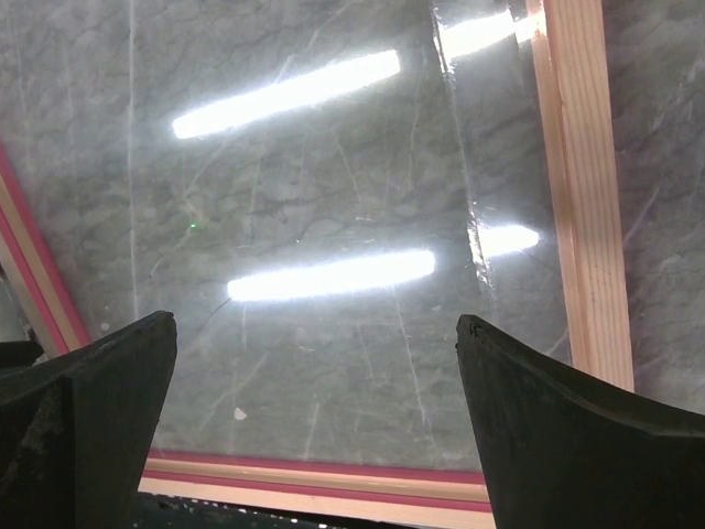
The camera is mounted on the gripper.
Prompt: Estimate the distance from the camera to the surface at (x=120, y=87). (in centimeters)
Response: 23.3

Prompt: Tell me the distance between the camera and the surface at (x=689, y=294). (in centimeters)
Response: 18.8

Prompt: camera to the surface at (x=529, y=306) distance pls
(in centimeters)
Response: 20.9

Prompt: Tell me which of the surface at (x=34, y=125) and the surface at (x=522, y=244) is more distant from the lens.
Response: surface at (x=34, y=125)

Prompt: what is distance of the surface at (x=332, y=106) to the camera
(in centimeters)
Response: 20.3

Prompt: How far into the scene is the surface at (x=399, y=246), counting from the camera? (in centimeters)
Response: 21.8

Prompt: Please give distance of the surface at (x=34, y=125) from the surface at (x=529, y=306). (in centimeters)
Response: 27.9

